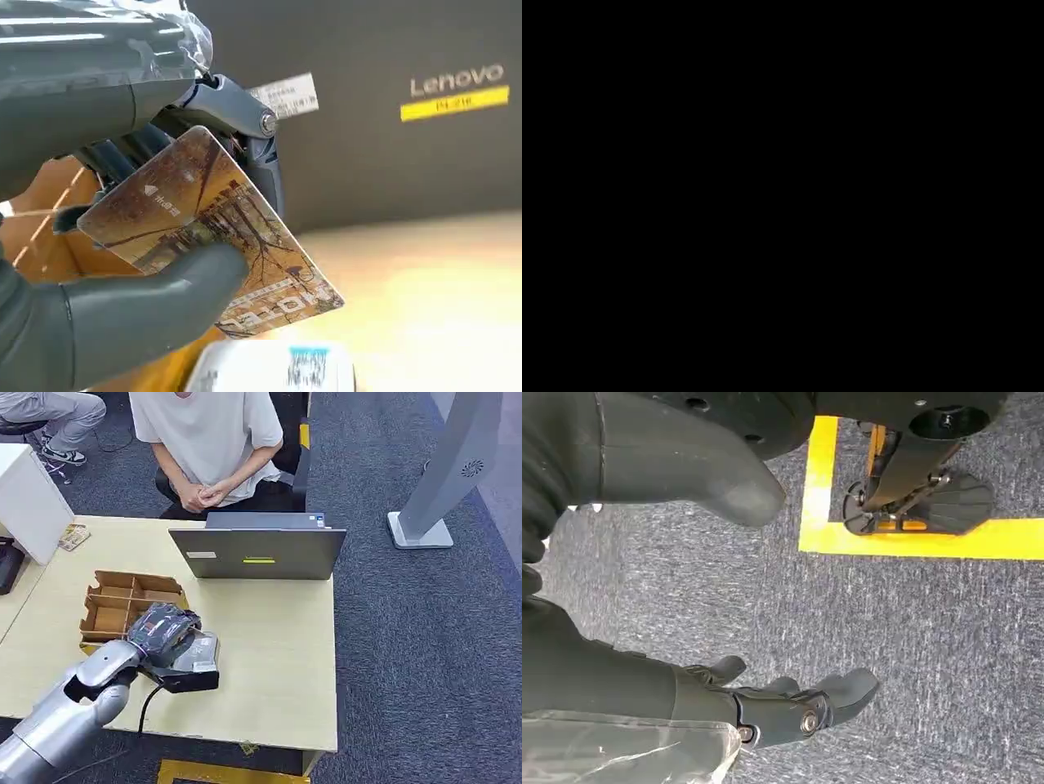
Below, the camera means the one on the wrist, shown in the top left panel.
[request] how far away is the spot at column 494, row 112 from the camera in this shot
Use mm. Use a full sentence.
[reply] The spot at column 494, row 112 lies at roughly 275 mm from the camera.
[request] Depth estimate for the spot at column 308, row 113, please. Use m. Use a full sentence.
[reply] From the lens, the spot at column 308, row 113 is about 0.290 m away.
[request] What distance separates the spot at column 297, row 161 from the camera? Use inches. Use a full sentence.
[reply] The spot at column 297, row 161 sits 12.4 in from the camera.
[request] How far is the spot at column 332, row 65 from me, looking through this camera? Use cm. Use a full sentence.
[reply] From the viewpoint of this photo, the spot at column 332, row 65 is 26.7 cm away.
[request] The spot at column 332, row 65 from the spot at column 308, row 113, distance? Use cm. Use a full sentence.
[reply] The Euclidean distance from the spot at column 332, row 65 to the spot at column 308, row 113 measures 4.1 cm.
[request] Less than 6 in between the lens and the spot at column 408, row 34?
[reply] no
